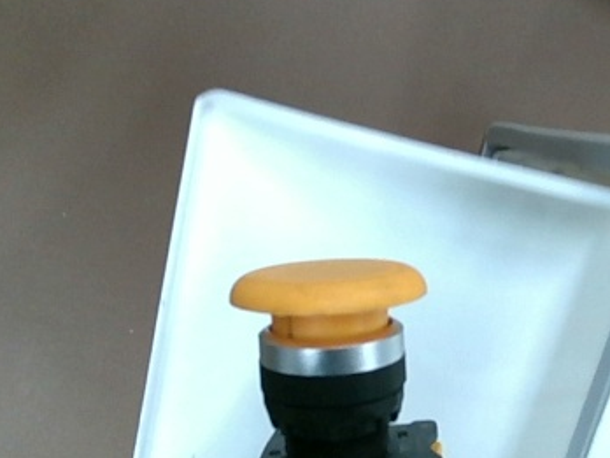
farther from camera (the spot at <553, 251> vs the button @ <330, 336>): The spot at <553, 251>.
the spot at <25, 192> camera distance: 20in.
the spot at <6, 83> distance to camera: 19in.
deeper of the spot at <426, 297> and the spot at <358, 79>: The spot at <358, 79>.
